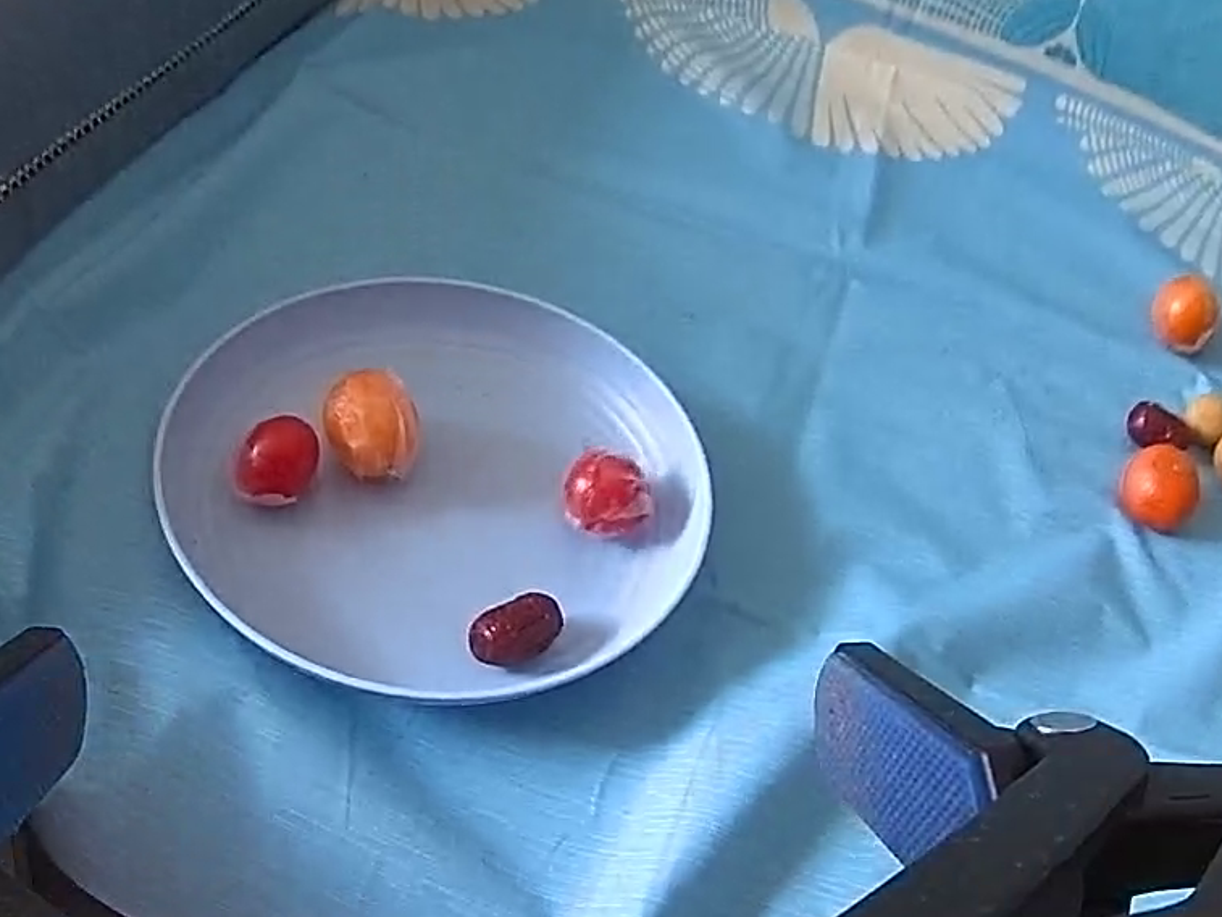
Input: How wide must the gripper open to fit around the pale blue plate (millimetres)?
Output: 198 mm
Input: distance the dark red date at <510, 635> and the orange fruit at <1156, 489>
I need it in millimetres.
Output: 288 mm
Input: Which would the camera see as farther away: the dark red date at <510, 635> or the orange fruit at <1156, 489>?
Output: The orange fruit
